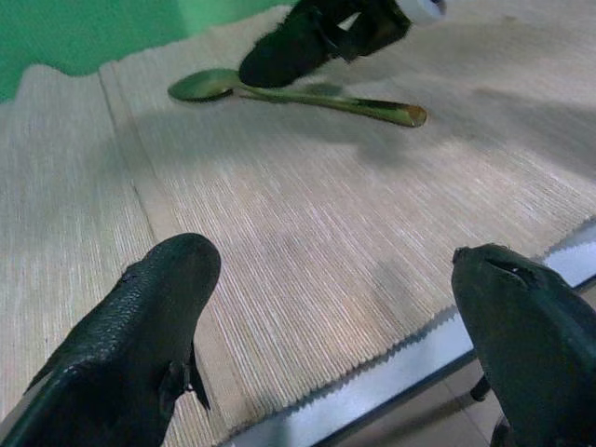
How far from the camera would you say the spoon seen at (x=298, y=93) is, in inches? No need to be exact. Just the number. Answer: 10
How far from the camera would you say the spot at pixel (x=311, y=419) is, in inches? No need to be exact. Just the number. Answer: 5
How far from the camera would you say the spot at pixel (x=55, y=304) is, in inches? No need to be exact. Just the number. Answer: 7
How far from the camera would you say the spot at pixel (x=169, y=113) is, in inches? No need to be exact. Just the number. Answer: 10
How far from the camera would you say the spot at pixel (x=461, y=135) is, in inches? No need to be exact. Just the number. Answer: 8
How far from the camera would you say the spot at pixel (x=291, y=190) is, in inches? No need to be exact. Just the number. Answer: 8
